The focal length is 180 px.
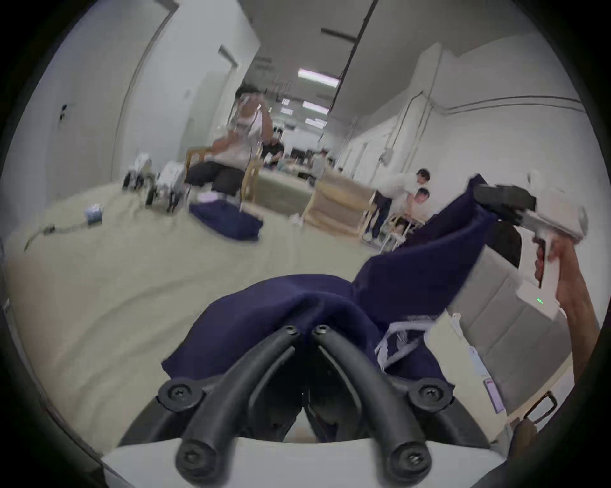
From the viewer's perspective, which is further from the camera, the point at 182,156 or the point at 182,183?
the point at 182,156

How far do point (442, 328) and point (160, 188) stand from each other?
1.28 meters

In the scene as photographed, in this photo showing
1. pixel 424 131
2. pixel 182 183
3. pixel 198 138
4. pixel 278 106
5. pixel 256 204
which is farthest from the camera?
pixel 278 106

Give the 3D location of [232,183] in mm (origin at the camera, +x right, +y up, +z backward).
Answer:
(-484, 407, -1098)

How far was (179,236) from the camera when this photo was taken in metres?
0.48

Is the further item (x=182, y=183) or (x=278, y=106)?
(x=278, y=106)

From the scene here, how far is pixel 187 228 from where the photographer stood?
1.783 feet

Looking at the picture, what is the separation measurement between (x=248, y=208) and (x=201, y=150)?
800 millimetres

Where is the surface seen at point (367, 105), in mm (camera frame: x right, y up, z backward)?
(2780, 6342, -6313)

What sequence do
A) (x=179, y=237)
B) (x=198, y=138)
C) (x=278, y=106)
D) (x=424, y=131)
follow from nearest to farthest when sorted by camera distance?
(x=179, y=237), (x=198, y=138), (x=424, y=131), (x=278, y=106)

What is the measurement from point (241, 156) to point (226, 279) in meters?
1.07

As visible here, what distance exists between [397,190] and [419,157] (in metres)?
1.46

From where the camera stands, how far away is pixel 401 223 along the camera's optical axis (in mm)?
2630

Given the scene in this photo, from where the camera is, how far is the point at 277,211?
206.2cm

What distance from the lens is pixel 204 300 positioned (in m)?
0.34

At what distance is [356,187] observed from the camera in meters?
1.22

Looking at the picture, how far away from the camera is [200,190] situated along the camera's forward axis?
93.2 centimetres

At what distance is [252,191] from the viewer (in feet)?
4.61

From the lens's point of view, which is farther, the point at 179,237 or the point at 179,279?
the point at 179,237

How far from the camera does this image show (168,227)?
19.66 inches

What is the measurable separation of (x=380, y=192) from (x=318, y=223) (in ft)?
5.41

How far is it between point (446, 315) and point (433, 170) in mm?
3266

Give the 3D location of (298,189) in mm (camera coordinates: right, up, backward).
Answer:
(-75, 615, -1945)
